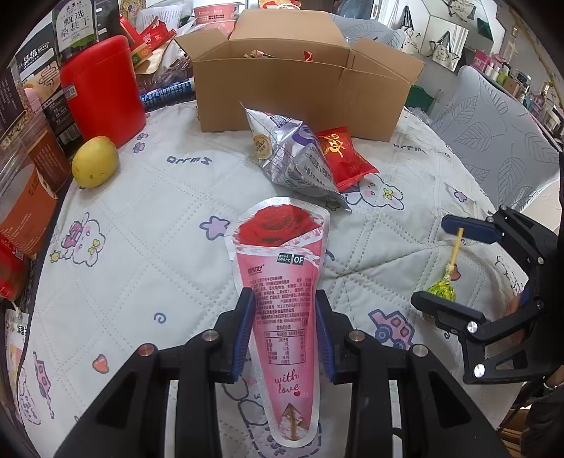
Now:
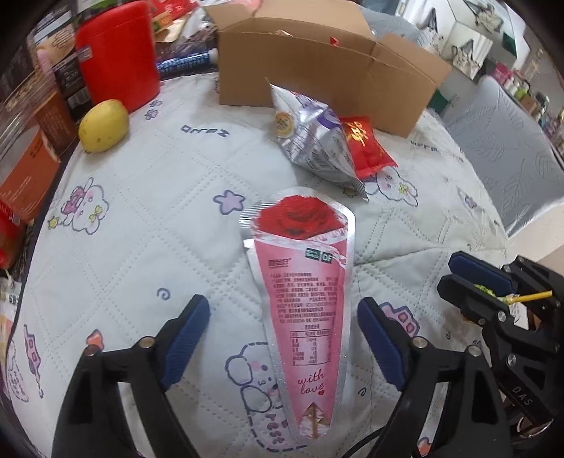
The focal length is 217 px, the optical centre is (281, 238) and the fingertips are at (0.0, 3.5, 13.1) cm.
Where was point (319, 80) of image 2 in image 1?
[294, 96]
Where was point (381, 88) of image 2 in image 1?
[355, 96]
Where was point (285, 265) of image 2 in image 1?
[259, 271]
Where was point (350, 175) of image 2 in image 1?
[327, 188]
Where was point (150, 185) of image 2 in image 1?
[142, 217]
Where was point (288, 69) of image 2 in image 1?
[264, 90]
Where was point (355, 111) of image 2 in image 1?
[332, 123]
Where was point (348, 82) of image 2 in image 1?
[322, 95]
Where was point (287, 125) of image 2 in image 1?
[264, 147]
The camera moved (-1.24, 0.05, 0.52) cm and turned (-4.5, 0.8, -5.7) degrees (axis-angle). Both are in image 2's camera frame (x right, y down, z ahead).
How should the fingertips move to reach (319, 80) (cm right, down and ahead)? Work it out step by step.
In image 1: (294, 96)
Lens distortion: too large to triangulate
Estimated depth ≈ 16.5 cm
Right of the camera ≈ 3.7 cm
Down from the camera ≈ -15.2 cm
From the fingertips = (right, down, depth) - fingertips = (3.7, -15.2, 16.5) - (0.0, 3.5, 13.1) = (3.7, -18.7, 3.4) cm
Between the fingers? no
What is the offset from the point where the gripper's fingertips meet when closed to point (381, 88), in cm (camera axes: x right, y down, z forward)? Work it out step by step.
In image 1: (355, 96)
Lens distortion: too large to triangulate
Estimated depth ≈ 16.2 cm
Right of the camera ≈ 10.1 cm
Down from the camera ≈ -15.1 cm
From the fingertips = (right, down, depth) - fingertips = (10.1, -15.1, 16.2) - (0.0, 3.5, 13.1) = (10.1, -18.6, 3.1) cm
Between the fingers? no
